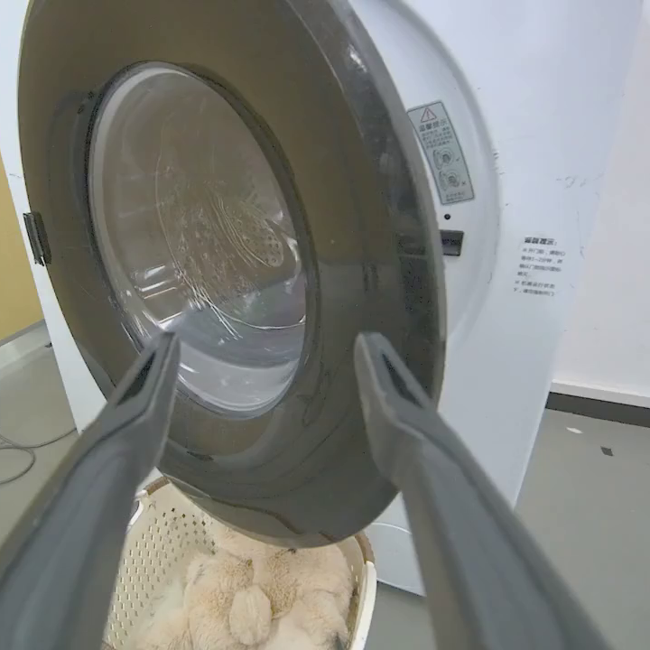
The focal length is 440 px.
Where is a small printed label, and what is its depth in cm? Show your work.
Pixel: (427, 116)
Edges: (425, 105), (461, 201)
Span in pixels = sqrt((461 - 425)**2 + (201 - 105)**2) = 103 px
Physical span ~ 8.1 cm
Depth = focal length * physical span / span in pixels = 440 * 8.1 / 103 = 34.6 cm
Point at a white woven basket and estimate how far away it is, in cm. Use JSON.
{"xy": [166, 538], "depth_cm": 60.3}
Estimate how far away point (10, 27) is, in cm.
45.5
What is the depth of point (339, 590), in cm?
45.1
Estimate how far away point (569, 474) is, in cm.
75.0
